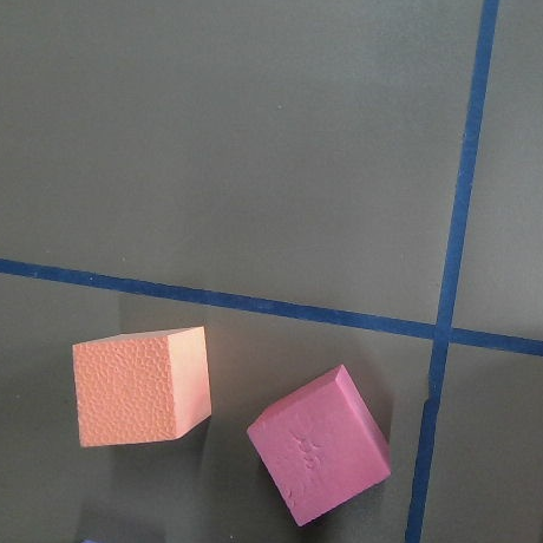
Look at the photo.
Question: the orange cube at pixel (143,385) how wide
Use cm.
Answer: Around 8.2cm across.

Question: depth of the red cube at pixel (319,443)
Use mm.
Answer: 308mm from the camera.

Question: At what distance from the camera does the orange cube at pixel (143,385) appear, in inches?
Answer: It's 12.5in away.

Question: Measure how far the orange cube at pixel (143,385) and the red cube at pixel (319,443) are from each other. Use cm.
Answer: approx 10.7cm

